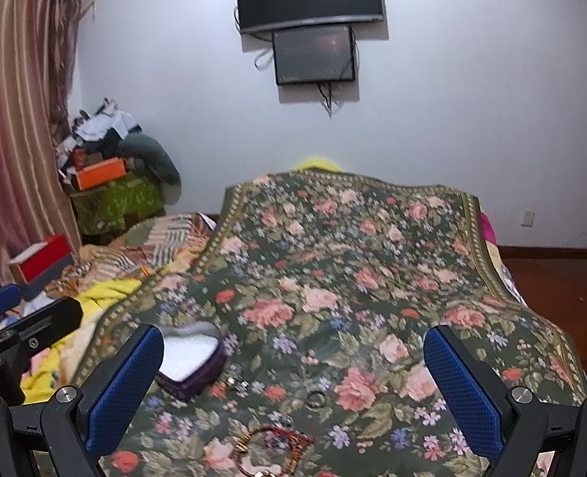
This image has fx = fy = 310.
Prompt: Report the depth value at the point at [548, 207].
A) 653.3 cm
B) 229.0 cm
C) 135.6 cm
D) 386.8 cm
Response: C

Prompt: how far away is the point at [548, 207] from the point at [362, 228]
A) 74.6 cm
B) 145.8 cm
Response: B

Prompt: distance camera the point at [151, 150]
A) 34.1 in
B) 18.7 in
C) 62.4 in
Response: C

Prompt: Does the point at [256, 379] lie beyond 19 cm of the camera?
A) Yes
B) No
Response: A

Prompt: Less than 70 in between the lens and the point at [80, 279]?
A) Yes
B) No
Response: A

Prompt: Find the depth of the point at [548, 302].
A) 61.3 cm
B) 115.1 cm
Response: B

